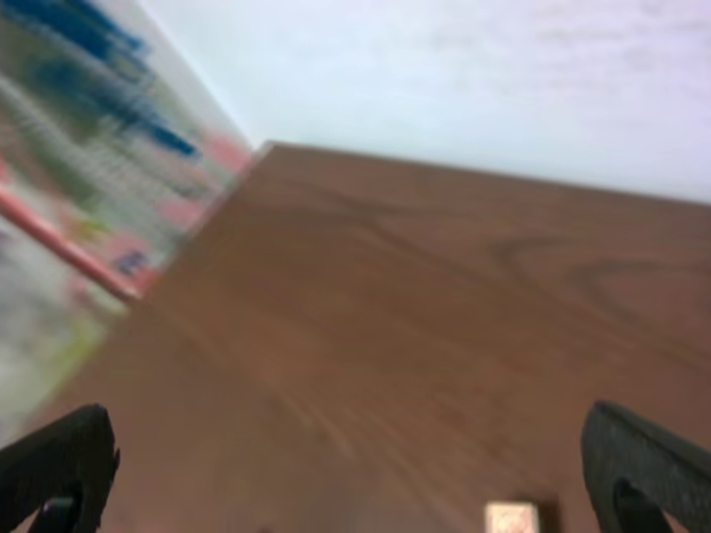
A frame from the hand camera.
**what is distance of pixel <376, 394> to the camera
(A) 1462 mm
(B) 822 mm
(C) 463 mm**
(C)

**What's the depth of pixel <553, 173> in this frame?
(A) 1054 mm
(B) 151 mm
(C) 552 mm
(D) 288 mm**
(C)

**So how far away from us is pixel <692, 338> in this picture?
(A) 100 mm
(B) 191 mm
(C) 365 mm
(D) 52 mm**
(C)

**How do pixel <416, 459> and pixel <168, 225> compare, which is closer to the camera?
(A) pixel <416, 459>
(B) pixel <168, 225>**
(A)

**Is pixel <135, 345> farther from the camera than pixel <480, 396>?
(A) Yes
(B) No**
(A)

